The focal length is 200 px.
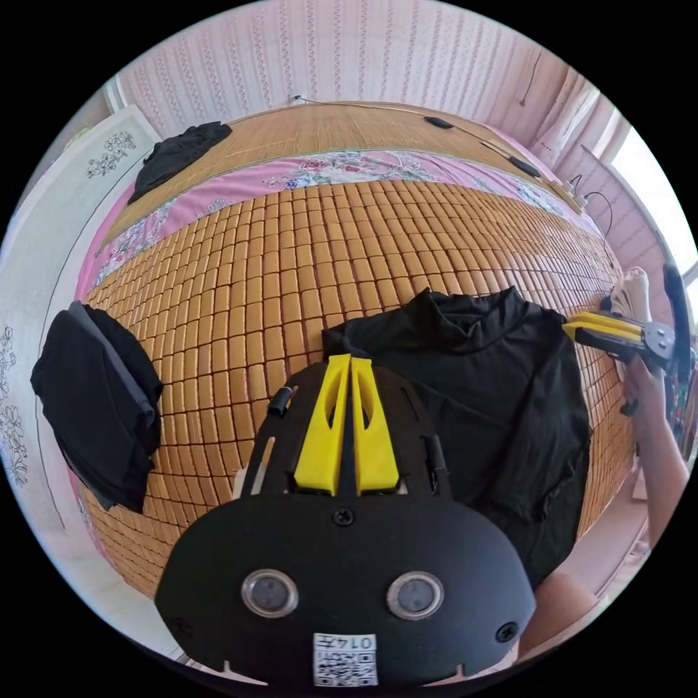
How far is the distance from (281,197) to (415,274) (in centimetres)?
31.4

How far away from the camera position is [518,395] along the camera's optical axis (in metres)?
0.242

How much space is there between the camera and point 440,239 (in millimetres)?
307

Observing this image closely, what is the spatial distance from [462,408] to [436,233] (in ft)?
0.978

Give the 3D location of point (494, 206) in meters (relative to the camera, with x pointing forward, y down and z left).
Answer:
(0.353, -0.372, -0.360)

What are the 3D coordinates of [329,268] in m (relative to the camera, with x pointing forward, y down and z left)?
(0.283, -0.127, 0.033)

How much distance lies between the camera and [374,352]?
246 mm

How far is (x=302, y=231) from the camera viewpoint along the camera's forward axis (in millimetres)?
303

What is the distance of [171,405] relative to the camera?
224mm

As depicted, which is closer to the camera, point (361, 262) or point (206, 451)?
point (206, 451)

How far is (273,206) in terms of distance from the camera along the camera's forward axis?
319 millimetres

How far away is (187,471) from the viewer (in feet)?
0.667

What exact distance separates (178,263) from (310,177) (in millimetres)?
342

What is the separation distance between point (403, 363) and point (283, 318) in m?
0.166

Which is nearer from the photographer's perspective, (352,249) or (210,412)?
(210,412)

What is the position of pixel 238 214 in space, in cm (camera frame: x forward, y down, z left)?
(31.7, -28.3, 22.7)

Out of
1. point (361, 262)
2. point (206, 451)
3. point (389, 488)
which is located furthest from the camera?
point (361, 262)

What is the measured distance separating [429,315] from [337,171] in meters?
0.419

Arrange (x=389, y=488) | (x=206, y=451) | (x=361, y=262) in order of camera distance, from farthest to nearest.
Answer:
(x=361, y=262)
(x=206, y=451)
(x=389, y=488)

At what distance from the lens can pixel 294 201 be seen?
0.323 m

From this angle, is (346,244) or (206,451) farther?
(346,244)

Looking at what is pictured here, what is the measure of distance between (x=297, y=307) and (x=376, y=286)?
0.116 m

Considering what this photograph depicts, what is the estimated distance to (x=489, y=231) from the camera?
32.1cm
